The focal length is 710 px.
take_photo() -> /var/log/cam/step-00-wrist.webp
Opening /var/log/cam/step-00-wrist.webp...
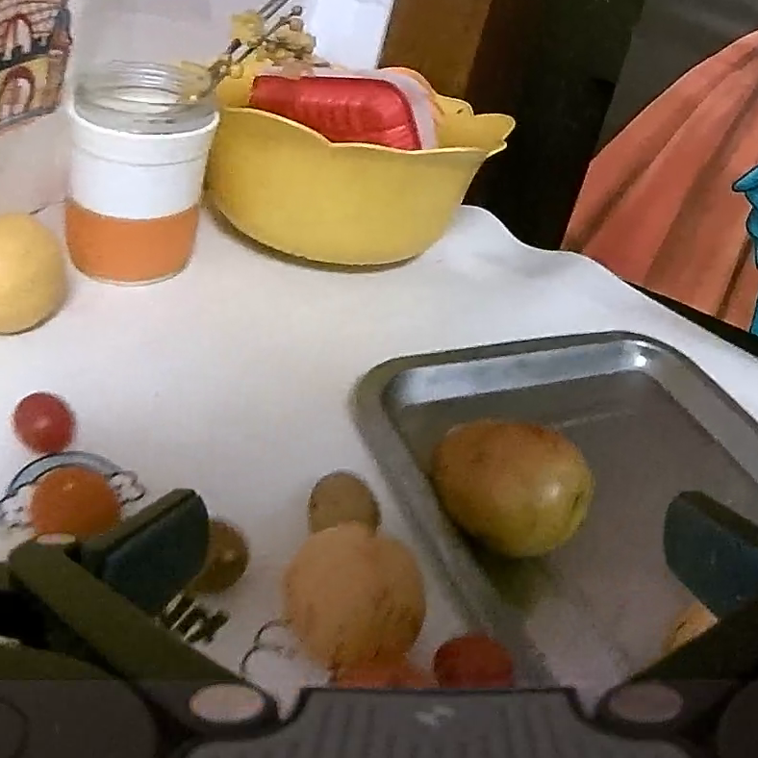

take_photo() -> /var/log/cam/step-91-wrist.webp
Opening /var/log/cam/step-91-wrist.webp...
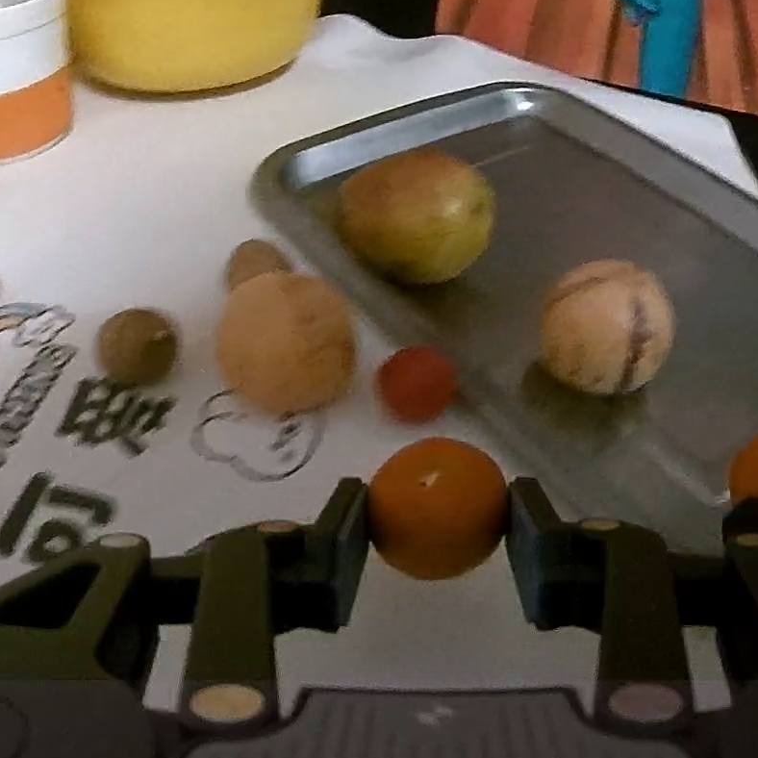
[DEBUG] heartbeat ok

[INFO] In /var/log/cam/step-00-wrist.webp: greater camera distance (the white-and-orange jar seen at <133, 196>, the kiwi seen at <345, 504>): the white-and-orange jar
